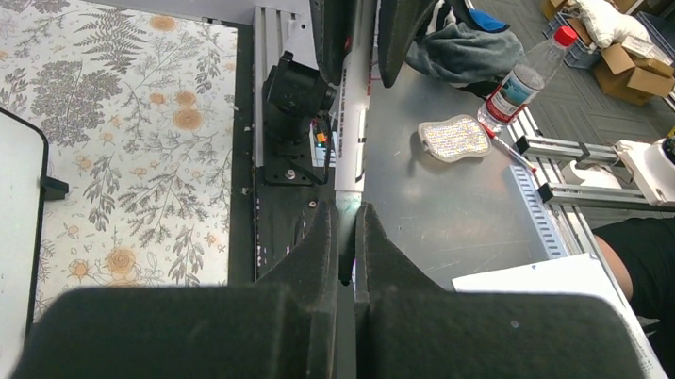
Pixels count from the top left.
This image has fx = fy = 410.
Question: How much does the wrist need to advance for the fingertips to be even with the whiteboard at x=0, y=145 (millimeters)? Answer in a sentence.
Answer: The whiteboard at x=0, y=145 lies ahead of the gripper tips, along the gripper axis, by 186 mm.

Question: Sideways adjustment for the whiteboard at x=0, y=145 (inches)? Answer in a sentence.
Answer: The left/right displacement of the whiteboard at x=0, y=145 relative to the tool tip is 14.1 in to the left.

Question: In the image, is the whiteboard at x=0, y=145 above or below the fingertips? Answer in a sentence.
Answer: The whiteboard at x=0, y=145 appears above the fingertips in the image.

